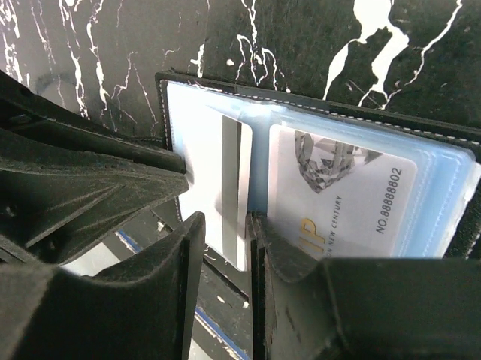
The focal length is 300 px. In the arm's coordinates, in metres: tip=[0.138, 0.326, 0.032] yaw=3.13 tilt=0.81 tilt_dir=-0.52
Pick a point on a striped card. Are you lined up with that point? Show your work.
Striped card: pixel (229, 180)
Where the gripper would land, going straight down: (232, 211)
Gap right in the image ≈ -0.002 m
Gap up in the image ≈ 0.017 m
Image right, in the arm's axes = (cos(yaw), sin(yaw)) = (cos(3.13), sin(3.13)) = (-1.000, 0.012)
Image up, in the arm's axes = (-sin(yaw), cos(yaw)) = (-0.012, -1.000)
Move = gap right × image right + gap up × image up = -0.002 × (-1.000, 0.012) + 0.017 × (-0.012, -1.000) = (0.002, -0.017) m
Target = tip + move = (0.138, 0.326) + (0.002, -0.017) = (0.140, 0.309) m
Length of the move = √(0.002² + (-0.017)²) = 0.017 m
Lined up (within 0.02 m)? 0.017 < 0.02, so yes
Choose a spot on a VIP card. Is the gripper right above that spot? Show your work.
VIP card: pixel (338, 199)
Where the gripper would land, going straight down: (232, 211)
Gap right in the image ≈ 0.053 m
Gap up in the image ≈ 0.031 m
Image right, in the arm's axes = (cos(yaw), sin(yaw)) = (cos(3.13), sin(3.13)) = (-1.000, 0.012)
Image up, in the arm's axes = (-sin(yaw), cos(yaw)) = (-0.012, -1.000)
Move = gap right × image right + gap up × image up = 0.053 × (-1.000, 0.012) + 0.031 × (-0.012, -1.000) = (-0.053, -0.030) m
Target = tip + move = (0.138, 0.326) + (-0.053, -0.030) = (0.085, 0.296) m
Length of the move = √((-0.053)² + (-0.030)²) = 0.061 m
Lined up (within 0.02 m)? 0.061 ≥ 0.02, so no
